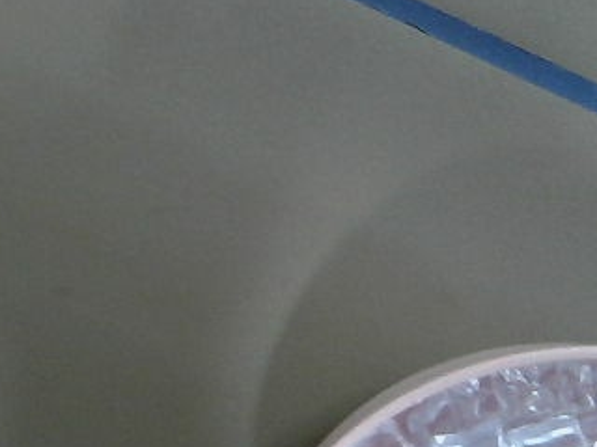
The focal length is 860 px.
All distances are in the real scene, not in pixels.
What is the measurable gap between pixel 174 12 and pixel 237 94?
0.130 ft

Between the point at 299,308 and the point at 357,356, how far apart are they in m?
0.029

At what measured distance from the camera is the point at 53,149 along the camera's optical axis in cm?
32.8

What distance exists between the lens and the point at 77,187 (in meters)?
0.330

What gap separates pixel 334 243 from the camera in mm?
336

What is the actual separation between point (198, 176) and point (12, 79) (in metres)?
0.082

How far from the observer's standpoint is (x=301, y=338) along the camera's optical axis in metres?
0.338

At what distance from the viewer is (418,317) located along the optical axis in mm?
339

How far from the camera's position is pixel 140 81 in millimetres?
327

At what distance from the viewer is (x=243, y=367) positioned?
13.31 inches

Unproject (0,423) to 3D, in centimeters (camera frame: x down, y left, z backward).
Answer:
(8.0, 11.8, -33.6)

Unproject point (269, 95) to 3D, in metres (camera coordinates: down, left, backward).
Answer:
(-0.049, 0.011, -0.330)

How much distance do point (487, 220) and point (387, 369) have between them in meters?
0.069

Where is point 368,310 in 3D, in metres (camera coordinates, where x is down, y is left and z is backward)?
(0.033, -0.027, -0.338)

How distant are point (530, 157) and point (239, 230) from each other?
0.114 metres

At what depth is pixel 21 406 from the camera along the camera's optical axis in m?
0.336

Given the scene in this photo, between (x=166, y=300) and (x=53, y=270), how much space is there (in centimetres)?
4.6

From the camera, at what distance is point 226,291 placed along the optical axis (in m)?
0.336
